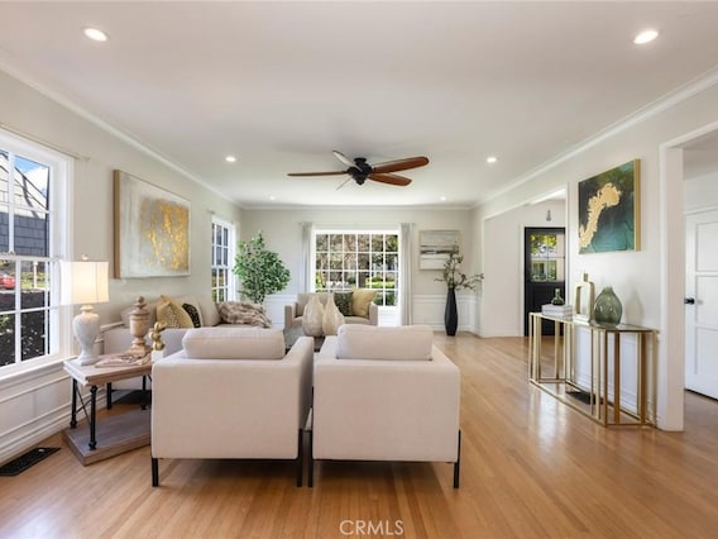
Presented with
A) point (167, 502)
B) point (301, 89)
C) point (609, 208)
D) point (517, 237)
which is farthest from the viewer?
point (517, 237)

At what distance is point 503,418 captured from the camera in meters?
3.21

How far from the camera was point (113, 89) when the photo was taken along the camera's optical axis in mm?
2709

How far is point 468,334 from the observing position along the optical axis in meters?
7.41

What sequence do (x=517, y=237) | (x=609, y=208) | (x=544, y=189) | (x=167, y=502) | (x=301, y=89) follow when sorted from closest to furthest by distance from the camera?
(x=167, y=502), (x=301, y=89), (x=609, y=208), (x=544, y=189), (x=517, y=237)

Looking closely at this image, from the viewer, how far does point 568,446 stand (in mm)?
2719

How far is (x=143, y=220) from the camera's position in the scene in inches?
157

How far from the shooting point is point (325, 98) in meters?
2.83

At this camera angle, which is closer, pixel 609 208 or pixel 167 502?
pixel 167 502

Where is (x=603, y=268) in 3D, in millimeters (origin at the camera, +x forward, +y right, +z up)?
(3681, 2306, 6)

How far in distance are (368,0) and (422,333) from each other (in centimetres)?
173

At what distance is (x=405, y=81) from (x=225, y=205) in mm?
4859

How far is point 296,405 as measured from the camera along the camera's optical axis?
2.09 meters

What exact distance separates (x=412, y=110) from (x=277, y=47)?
1251mm

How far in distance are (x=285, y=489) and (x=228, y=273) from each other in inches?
208

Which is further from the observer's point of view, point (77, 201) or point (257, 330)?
point (77, 201)

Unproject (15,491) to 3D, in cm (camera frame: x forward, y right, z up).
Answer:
(206, -187, -121)

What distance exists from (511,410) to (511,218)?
4.67 meters

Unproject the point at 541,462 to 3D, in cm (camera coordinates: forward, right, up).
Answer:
(247, 116, -123)

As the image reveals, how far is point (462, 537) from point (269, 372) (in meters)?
1.20

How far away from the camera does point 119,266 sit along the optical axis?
3566 millimetres

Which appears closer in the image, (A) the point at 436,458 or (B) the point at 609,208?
(A) the point at 436,458

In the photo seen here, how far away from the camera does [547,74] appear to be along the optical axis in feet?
8.20
